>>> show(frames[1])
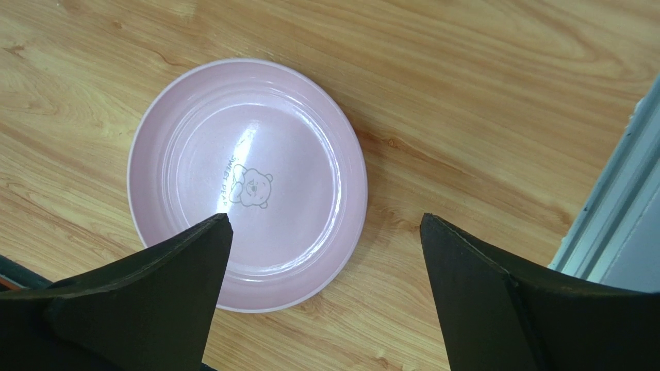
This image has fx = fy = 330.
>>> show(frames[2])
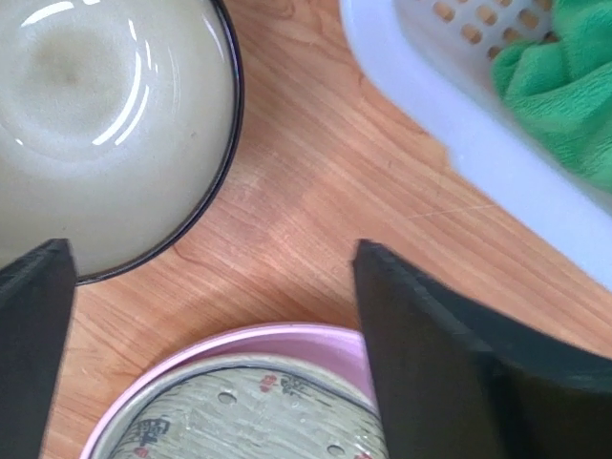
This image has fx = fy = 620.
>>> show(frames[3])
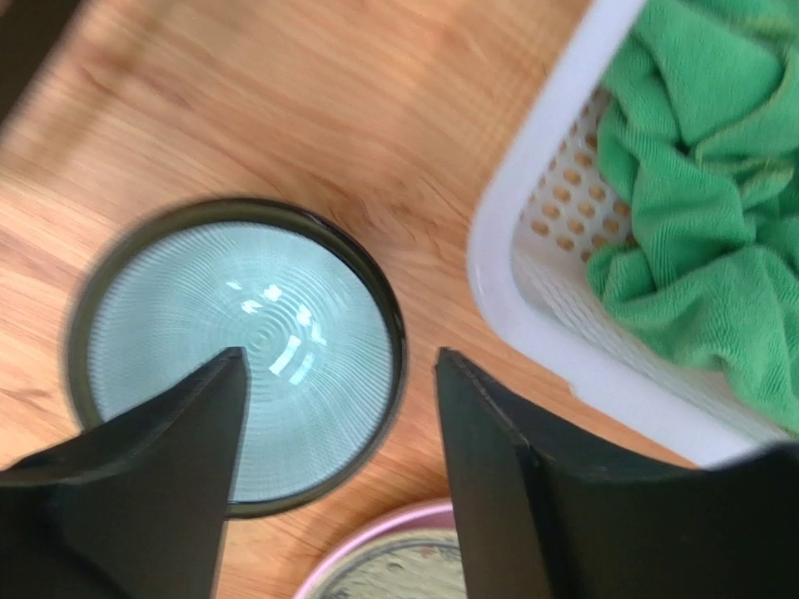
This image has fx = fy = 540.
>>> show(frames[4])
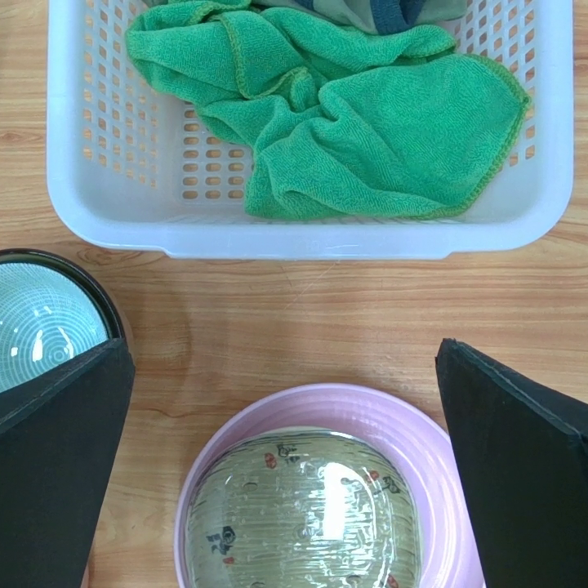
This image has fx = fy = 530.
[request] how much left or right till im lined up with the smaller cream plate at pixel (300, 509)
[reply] Right by 0.4 inches.
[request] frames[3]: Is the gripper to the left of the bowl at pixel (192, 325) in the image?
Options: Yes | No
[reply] No
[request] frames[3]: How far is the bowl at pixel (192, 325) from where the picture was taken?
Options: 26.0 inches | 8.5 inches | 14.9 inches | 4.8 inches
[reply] 8.5 inches
